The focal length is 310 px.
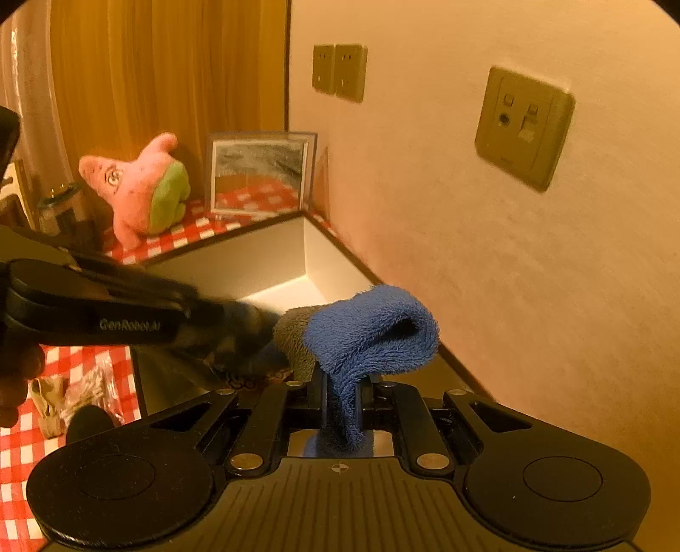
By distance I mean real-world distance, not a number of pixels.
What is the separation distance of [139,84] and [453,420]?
703mm

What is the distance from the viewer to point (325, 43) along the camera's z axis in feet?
1.34

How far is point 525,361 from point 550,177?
0.18m

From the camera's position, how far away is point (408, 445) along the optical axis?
62 millimetres

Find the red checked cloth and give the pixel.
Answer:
(170, 242)

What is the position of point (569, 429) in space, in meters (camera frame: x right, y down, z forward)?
(0.227, 0.134, 0.231)

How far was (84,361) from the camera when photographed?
0.34 metres

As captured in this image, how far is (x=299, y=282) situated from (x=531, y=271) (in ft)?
1.06

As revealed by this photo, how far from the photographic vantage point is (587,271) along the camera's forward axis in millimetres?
194

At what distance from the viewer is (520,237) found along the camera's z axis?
24.8 centimetres

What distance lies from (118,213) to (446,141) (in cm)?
56.2

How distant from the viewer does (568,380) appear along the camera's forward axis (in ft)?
0.75

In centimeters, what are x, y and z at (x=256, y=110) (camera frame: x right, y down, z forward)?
(-18.2, -40.2, 59.4)

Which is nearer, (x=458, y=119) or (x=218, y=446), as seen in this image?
(x=218, y=446)

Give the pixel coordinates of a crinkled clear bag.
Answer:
[81, 395]

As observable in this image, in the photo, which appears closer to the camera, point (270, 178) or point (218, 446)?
point (218, 446)

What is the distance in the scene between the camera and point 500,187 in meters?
0.25

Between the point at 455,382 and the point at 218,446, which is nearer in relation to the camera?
the point at 218,446
